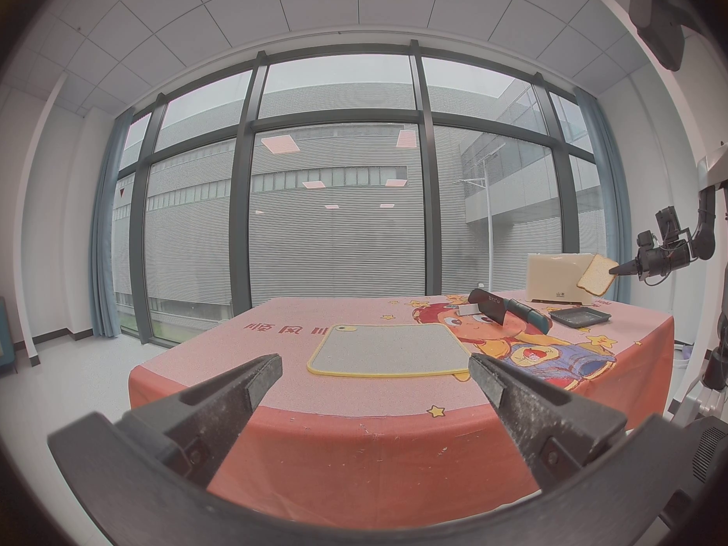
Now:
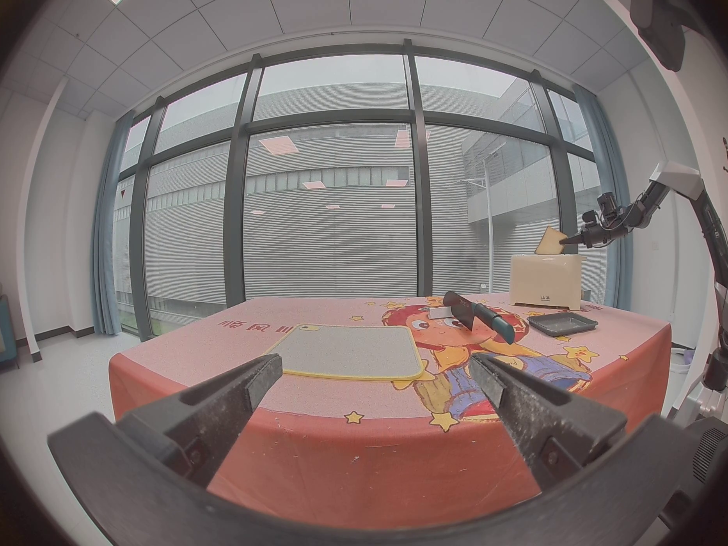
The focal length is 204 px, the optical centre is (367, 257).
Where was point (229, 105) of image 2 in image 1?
[232, 103]
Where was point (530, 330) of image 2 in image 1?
[553, 323]
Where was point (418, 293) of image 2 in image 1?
[427, 292]
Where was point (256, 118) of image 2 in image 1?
[261, 116]
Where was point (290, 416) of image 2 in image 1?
[372, 420]
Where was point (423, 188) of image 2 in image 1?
[432, 187]
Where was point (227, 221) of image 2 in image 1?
[233, 220]
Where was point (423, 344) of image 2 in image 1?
[465, 339]
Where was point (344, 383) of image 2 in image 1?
[409, 380]
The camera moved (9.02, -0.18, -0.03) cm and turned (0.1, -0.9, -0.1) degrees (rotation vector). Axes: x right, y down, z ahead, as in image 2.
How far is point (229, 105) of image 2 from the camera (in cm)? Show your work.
Match in image 1: (232, 103)
Lens distortion: too large to triangulate
Depth ≈ 143.5 cm
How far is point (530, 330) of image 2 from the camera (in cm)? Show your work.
Match in image 1: (553, 323)
Lens distortion: too large to triangulate
Depth ≈ 35.8 cm
